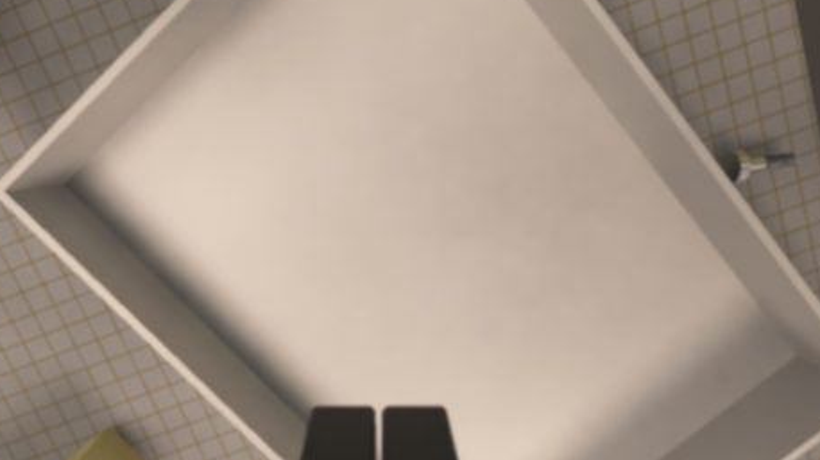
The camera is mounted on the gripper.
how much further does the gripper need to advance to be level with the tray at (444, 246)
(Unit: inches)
4.7 in or so.

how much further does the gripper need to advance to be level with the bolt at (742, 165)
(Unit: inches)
4.5 in or so.

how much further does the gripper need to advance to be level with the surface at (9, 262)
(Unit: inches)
4.6 in or so.

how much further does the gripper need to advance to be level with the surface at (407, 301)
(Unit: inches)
4.6 in or so.

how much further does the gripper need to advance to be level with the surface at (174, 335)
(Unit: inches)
3.5 in or so.

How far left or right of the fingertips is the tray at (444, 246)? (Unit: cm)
About 2.6 cm to the right, I think.

